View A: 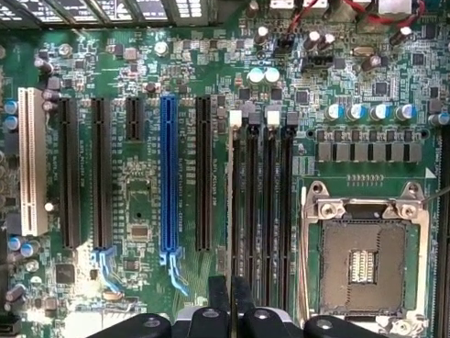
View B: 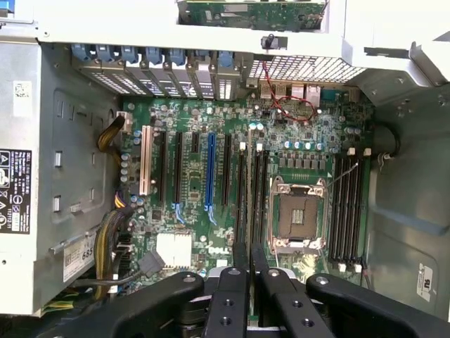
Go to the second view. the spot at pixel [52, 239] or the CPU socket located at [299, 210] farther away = The CPU socket located at [299, 210].
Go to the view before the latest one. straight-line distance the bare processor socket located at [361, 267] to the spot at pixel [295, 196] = 58 mm.
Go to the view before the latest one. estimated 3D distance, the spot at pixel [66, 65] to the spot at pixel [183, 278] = 147 mm.
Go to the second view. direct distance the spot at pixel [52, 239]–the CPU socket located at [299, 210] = 273 mm.
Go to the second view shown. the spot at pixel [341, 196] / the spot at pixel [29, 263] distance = 335 mm.
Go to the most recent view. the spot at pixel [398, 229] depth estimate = 300 mm.
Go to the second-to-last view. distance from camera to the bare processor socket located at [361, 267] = 218 mm.
